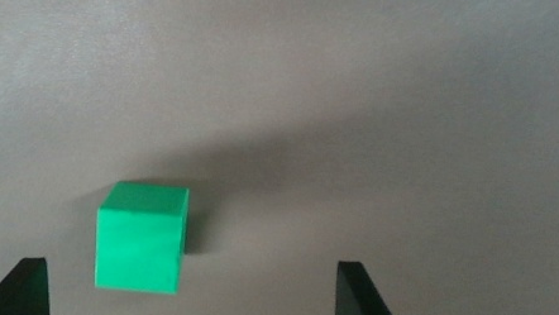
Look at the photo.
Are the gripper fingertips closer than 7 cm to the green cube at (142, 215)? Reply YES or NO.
YES
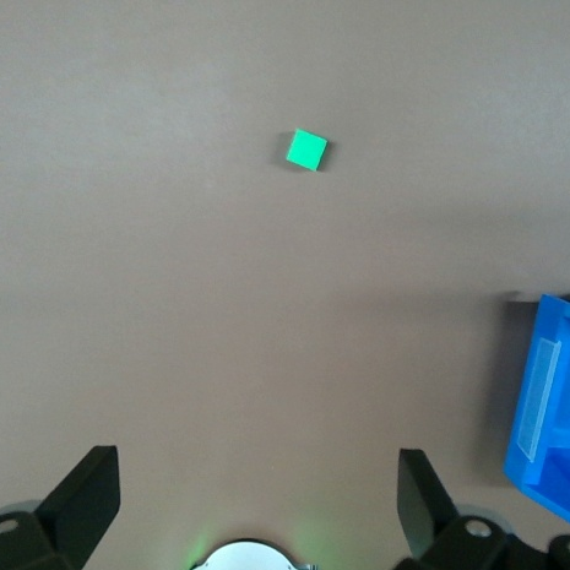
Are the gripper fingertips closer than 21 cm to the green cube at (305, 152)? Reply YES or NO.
NO
